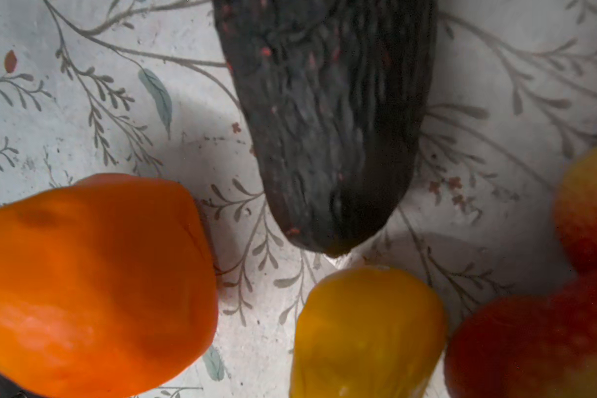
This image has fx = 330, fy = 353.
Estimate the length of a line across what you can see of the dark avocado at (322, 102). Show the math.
Real size ≈ 4.1 cm
Edges: (240, 102), (425, 102)
Size in pixels = 425 − 240 = 185 px
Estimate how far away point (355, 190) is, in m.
0.070
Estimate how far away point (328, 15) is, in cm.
5.7
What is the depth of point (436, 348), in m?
0.096
